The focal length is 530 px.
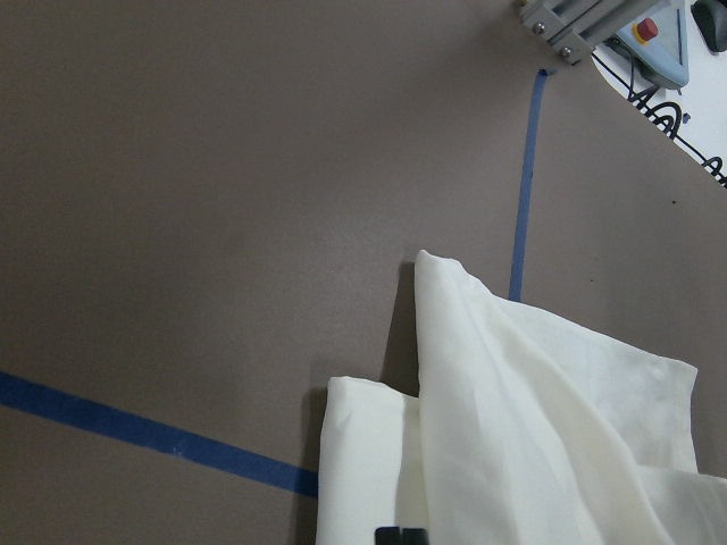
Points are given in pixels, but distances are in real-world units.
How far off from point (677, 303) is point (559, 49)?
0.768 ft

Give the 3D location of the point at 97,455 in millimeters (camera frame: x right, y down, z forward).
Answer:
(-96, 65, 189)

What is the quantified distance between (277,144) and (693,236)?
417mm

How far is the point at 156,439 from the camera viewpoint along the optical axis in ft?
0.66

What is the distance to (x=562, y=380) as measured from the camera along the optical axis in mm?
322

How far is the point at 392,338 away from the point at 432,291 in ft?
0.12

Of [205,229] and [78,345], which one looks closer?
[78,345]

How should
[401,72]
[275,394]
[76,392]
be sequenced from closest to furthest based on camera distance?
[76,392] < [275,394] < [401,72]

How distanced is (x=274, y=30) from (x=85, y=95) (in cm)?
11.2

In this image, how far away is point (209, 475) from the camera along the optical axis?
0.21 m

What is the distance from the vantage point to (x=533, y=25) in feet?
1.39

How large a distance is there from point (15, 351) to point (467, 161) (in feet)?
0.88

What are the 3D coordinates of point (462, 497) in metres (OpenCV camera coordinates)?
(0.045, 0.102, 0.241)

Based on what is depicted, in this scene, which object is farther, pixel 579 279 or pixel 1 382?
pixel 579 279

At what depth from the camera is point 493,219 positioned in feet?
1.13

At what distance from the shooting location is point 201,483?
20.5 centimetres

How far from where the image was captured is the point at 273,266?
249mm

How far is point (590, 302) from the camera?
1.232ft

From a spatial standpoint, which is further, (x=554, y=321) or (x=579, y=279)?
(x=579, y=279)

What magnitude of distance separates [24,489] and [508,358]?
241 mm

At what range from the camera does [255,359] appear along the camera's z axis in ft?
0.76

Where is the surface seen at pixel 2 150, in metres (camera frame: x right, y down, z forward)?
(-0.138, -0.048, 0.201)

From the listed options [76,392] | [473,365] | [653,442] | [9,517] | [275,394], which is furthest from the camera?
[653,442]
